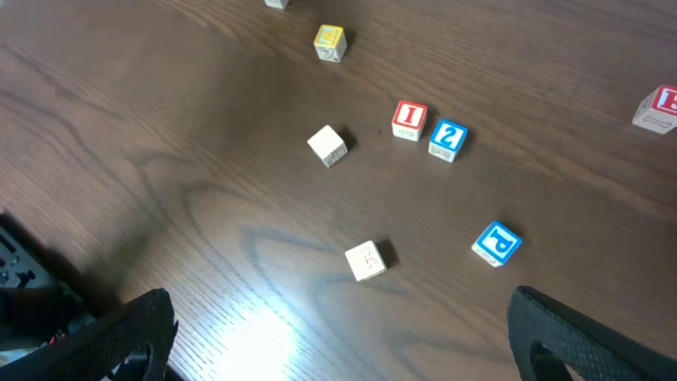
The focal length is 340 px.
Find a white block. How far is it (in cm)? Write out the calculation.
Position in the image: (365, 260)
Edges: (358, 245), (372, 276)
Apparent span = sqrt((372 - 358)^2 + (276 - 245)^2) = 34 px
Actual span: about 3.2 cm
Distance = focal length * actual span / apparent span = 340 * 3.2 / 34 = 32.0 cm
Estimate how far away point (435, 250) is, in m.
0.35
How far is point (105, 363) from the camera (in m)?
0.07
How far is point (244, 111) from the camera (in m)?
0.45
